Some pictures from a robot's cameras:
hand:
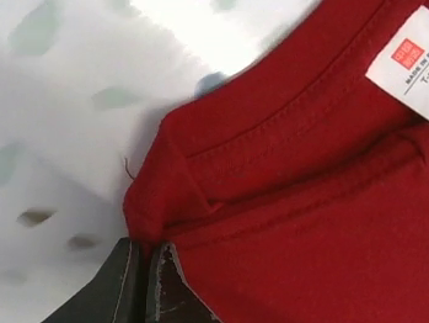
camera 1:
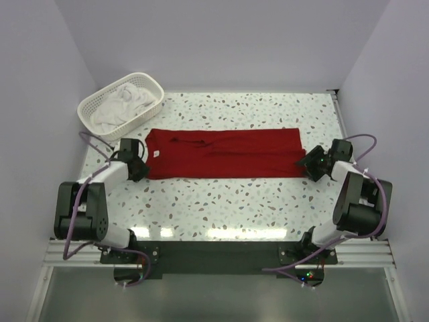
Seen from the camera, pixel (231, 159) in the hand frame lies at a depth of one hundred forty-four millimetres.
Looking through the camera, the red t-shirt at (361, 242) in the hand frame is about one hundred sixty-three millimetres away.
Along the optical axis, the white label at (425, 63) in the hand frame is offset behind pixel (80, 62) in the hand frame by twenty-four millimetres.
